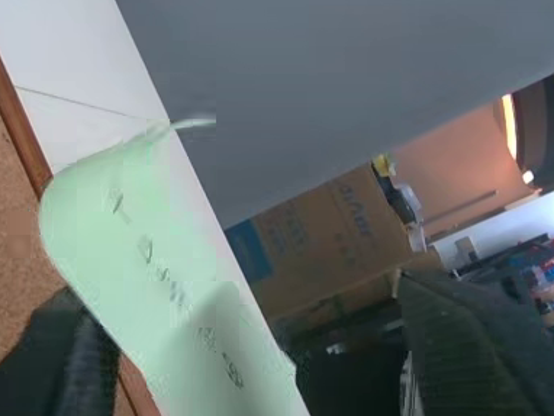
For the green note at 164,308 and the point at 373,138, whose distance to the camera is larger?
the point at 373,138
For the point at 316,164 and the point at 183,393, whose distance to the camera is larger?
the point at 316,164
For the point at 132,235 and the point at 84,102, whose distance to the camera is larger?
the point at 84,102
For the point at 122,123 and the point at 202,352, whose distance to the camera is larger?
the point at 122,123
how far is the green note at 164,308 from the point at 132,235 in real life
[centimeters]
roughly 1.6 cm
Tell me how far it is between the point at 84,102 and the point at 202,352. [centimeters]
roughly 30.0 cm
